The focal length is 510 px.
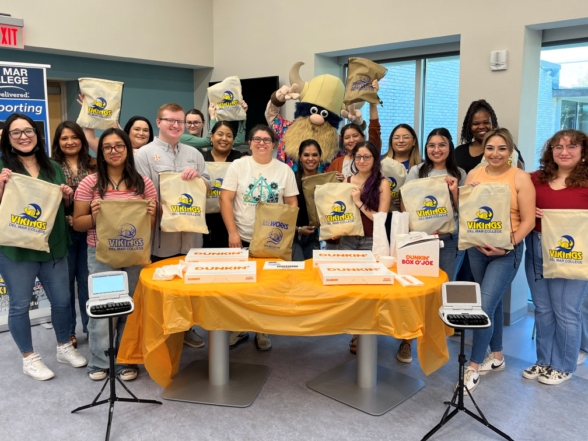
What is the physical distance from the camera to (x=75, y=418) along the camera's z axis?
2814 millimetres

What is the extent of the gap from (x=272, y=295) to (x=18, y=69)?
9.64 ft

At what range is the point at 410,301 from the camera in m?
2.59

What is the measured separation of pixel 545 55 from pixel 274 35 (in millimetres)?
3027

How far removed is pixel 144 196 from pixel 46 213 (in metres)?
0.56

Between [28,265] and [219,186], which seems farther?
[219,186]

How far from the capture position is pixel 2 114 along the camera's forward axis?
13.1 feet

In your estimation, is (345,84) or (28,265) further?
(345,84)

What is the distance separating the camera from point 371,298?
8.54 feet

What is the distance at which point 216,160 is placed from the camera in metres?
4.12

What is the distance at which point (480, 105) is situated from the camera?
380 centimetres

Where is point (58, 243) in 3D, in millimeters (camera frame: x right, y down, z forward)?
(-1492, 146, 3249)

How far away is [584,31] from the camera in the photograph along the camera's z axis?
403 cm

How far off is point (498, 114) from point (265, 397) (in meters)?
2.95

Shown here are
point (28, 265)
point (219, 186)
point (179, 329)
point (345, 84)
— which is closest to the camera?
point (179, 329)

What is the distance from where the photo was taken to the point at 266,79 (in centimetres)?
610

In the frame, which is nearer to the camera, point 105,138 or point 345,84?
point 105,138

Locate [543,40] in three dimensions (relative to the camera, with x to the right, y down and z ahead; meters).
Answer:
(2.09, -1.50, 4.26)

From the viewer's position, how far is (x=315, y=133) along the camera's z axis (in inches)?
172

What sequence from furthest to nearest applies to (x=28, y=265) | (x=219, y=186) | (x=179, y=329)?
(x=219, y=186), (x=28, y=265), (x=179, y=329)

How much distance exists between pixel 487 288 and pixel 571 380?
2.87 ft

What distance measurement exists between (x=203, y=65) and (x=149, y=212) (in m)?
4.24

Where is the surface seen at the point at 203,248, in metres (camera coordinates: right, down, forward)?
(-0.58, 0.18, 3.25)
